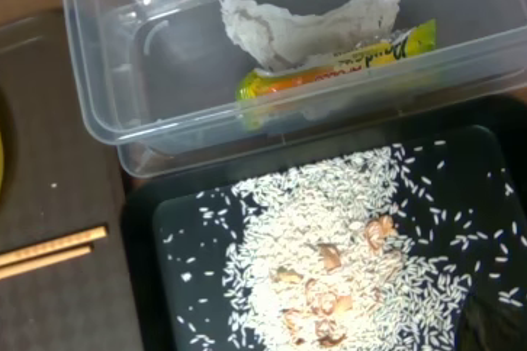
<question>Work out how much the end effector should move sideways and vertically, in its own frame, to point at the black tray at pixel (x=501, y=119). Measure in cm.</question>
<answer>right by 19; down by 3</answer>
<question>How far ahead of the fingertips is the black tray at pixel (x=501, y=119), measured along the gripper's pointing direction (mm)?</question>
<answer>222</answer>
